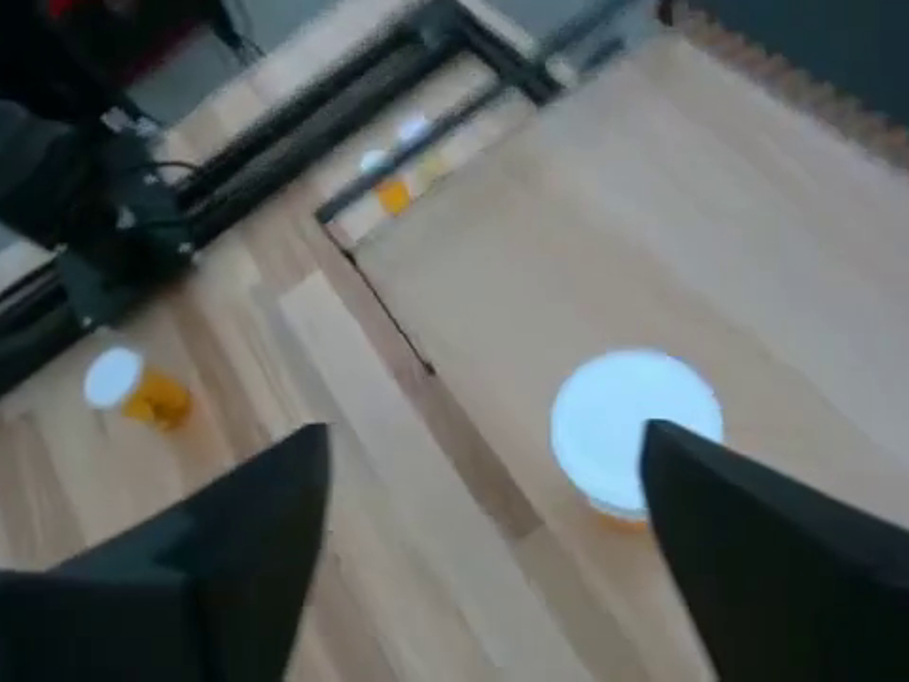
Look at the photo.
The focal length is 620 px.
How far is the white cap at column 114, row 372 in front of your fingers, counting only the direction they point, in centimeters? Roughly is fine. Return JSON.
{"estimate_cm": 31}

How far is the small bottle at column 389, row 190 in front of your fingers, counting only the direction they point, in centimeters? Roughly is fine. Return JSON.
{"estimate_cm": 43}

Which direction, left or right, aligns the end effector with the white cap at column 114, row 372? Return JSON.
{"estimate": "left"}

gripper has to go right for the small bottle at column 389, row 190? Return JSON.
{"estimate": false}

